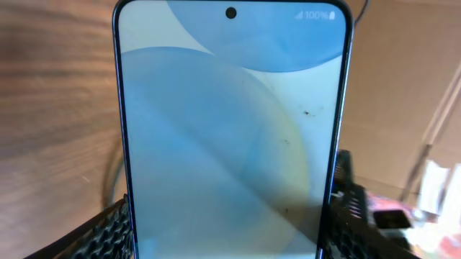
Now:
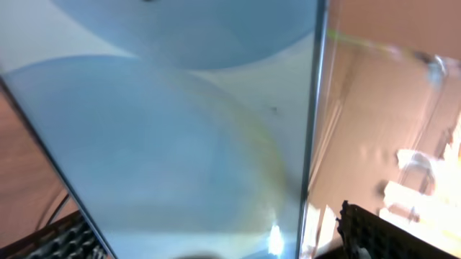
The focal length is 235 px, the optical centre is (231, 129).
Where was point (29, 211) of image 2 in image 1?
[91, 156]
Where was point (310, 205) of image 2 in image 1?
[432, 162]
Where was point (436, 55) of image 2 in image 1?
out of view
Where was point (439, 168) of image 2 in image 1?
out of view
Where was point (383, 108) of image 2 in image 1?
out of view
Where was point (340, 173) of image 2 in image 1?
out of view
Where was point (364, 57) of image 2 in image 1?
out of view
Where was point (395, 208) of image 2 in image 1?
out of view
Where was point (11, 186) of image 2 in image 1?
[55, 122]
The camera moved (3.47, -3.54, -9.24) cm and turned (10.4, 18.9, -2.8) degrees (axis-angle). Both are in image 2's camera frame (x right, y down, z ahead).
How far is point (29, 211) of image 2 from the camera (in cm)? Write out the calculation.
Same point in image 1: (91, 156)
Lens distortion: small
With the camera's turn undone = (91, 156) rotated by (-10.4, -18.9, 2.8) degrees = (-60, 206)
Shift in x = -60 - 29 = -89 px
Pixels from centre = -60 - 231 = -291 px
Depth = (focal length * move right - pixels from centre * move ahead) / shift = (235 * 3.47 - (-291) * (-9.24)) / (-89) = (815.45 - 2688.84) / (-89) = -1873.39 / (-89) = 21.0 cm
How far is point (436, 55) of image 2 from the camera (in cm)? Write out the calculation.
Same point in image 1: out of view, so can't triangulate
Depth ~ 80.7 cm
